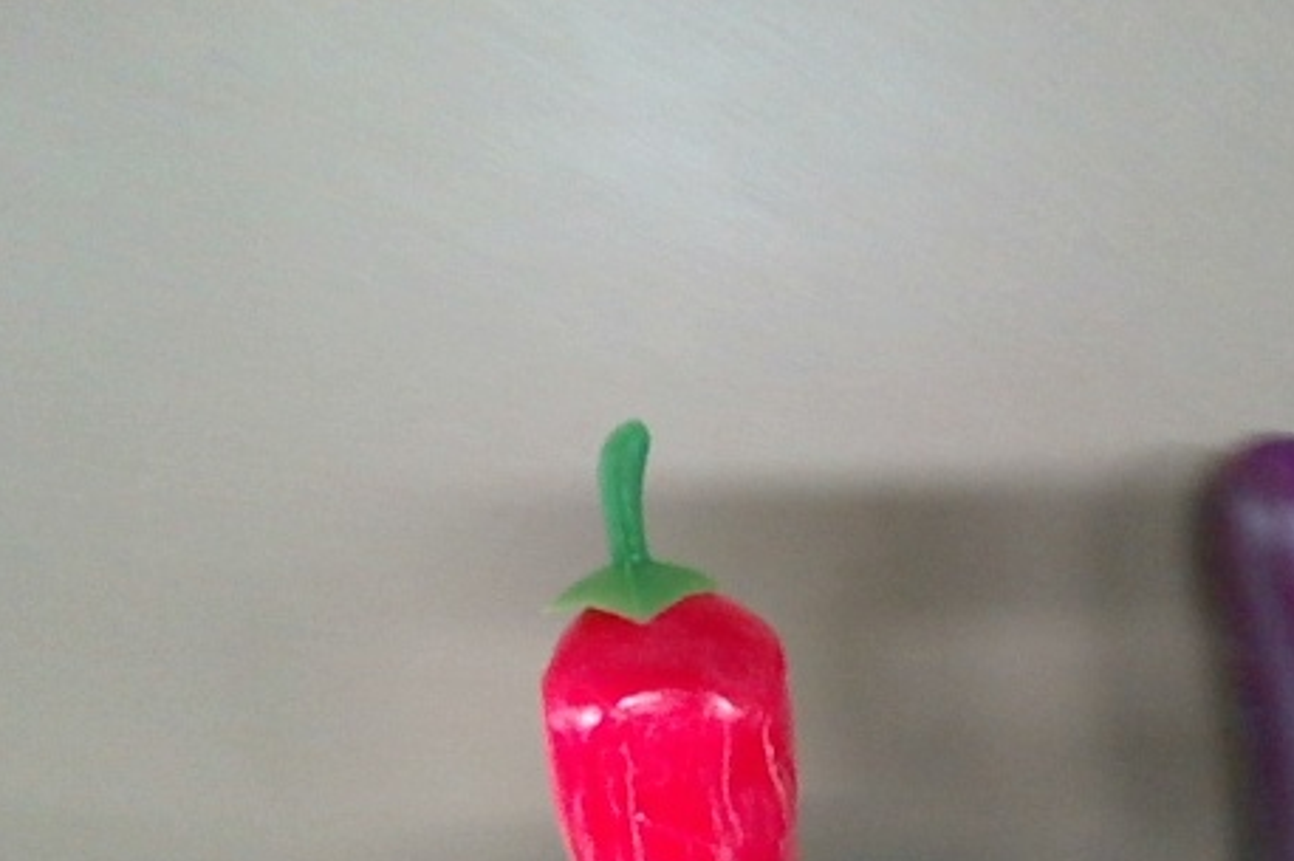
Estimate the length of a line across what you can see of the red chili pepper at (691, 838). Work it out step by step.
Real size ≈ 2.7 cm
Opposite edges: (568, 847), (796, 832)
Size in the image = √((796 − 568)² + (847 − 832)²) = 228 px
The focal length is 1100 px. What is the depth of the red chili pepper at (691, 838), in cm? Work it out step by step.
Depth = focal length × real size / size in the image = 1100 × 2.7 / 228 = 13.0 cm
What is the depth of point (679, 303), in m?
0.23
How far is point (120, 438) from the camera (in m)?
0.24
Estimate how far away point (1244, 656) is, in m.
0.22
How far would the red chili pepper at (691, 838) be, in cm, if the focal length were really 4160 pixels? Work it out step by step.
Depth = focal length × real size / size in the image = 4160 × 2.7 / 228 = 49.3 cm
